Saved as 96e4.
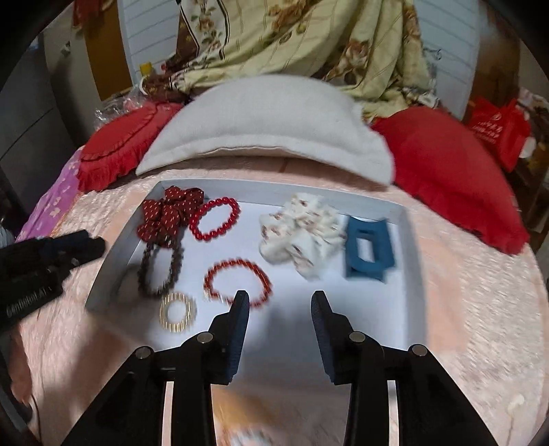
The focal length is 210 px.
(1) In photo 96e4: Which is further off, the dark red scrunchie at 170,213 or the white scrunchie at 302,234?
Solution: the dark red scrunchie
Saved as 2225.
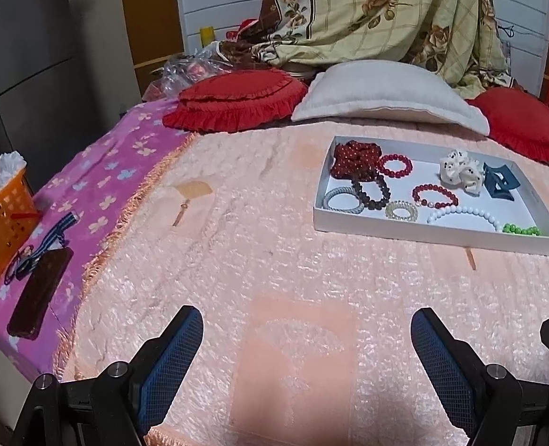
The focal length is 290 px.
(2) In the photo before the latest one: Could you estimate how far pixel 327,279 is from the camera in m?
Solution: about 0.202 metres
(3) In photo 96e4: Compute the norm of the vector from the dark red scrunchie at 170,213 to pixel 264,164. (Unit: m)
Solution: about 0.167 metres
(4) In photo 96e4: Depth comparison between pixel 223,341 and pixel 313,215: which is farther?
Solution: pixel 313,215
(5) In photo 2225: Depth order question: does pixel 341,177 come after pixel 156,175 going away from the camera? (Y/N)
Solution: N
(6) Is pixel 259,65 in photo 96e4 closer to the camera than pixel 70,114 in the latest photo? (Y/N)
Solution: Y
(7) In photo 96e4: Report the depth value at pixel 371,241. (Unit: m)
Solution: about 0.206 metres
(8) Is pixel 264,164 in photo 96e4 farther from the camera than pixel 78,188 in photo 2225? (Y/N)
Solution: N
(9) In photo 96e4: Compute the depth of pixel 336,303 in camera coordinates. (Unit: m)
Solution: about 0.187 metres
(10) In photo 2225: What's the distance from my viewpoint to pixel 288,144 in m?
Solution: about 0.519 metres
